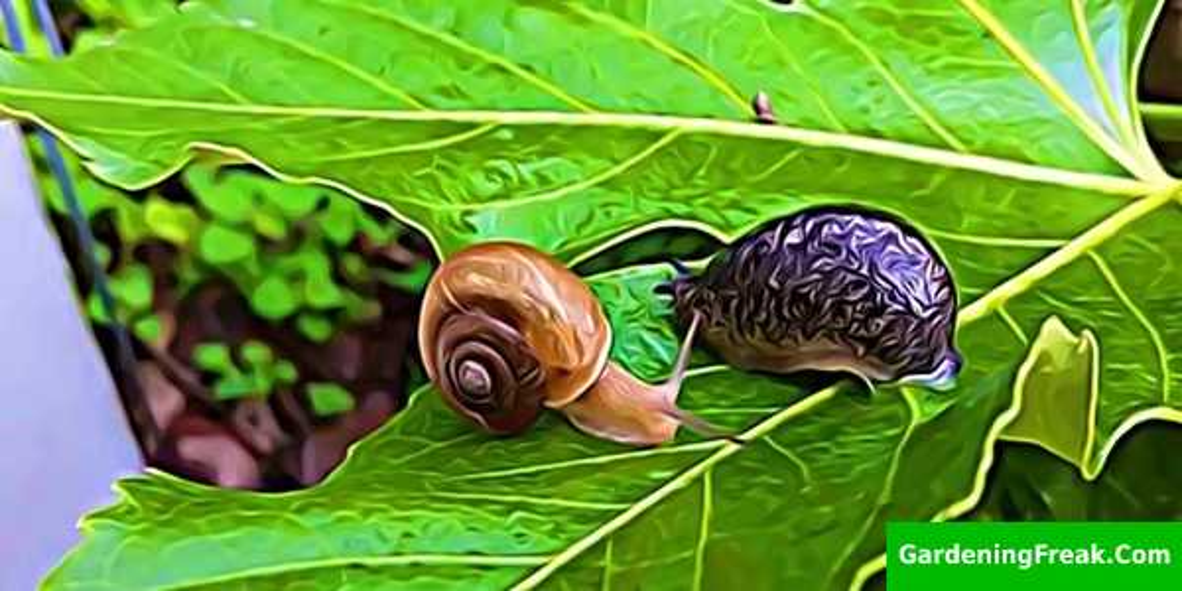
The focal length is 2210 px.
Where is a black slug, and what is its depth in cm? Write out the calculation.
Location: (830, 300)
Endpoints: (672, 286), (954, 310)
Apparent span = √((954 − 672)² + (310 − 286)²) = 283 px
Actual span ≈ 3.0 cm
Distance from the camera = focal length × actual span / apparent span = 2210 × 3.0 / 283 = 23.4 cm
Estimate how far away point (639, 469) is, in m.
0.24
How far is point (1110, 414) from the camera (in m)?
0.24
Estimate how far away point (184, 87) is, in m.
0.24
